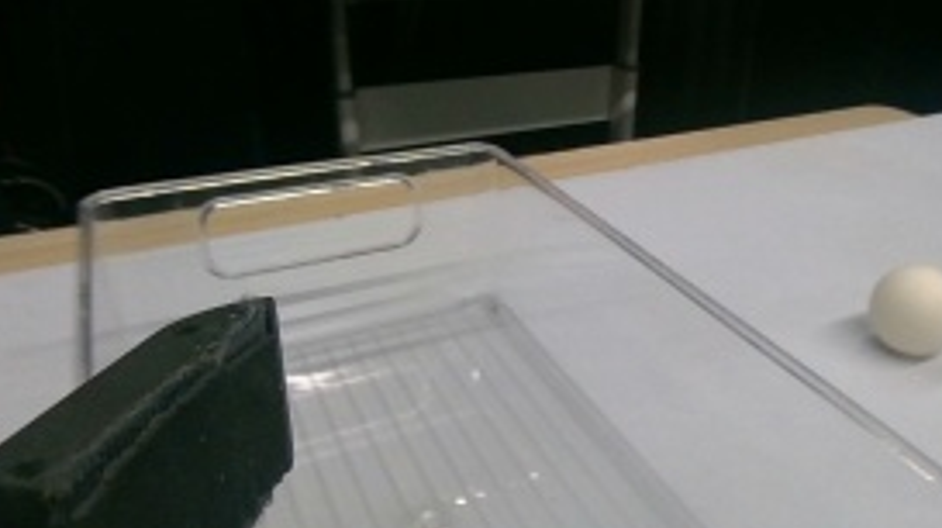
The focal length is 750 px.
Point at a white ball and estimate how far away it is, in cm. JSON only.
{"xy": [919, 301], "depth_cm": 32.2}
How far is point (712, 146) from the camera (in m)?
0.639
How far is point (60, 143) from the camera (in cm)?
140.2
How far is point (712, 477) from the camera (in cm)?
24.5
